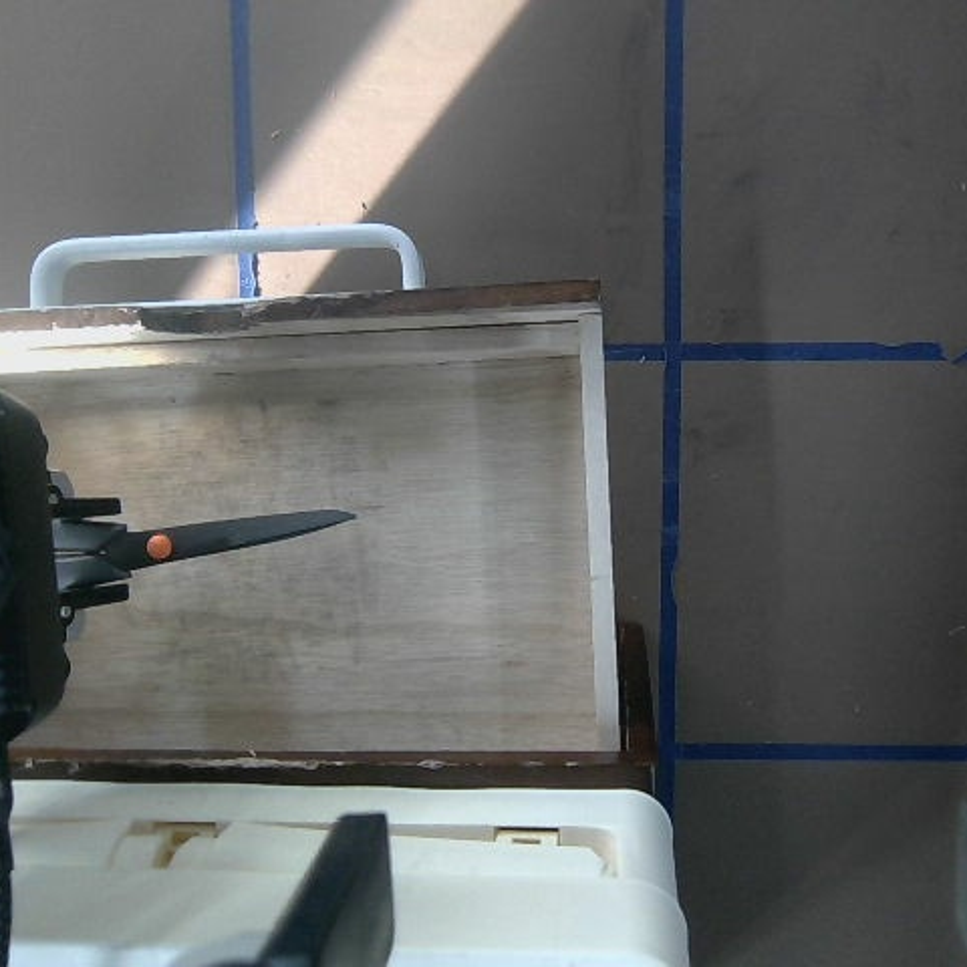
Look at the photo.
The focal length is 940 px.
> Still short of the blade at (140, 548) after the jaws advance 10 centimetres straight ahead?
yes
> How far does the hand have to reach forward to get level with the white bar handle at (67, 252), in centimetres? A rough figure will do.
24 centimetres
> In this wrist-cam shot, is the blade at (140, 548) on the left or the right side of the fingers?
left
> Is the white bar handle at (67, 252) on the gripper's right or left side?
left
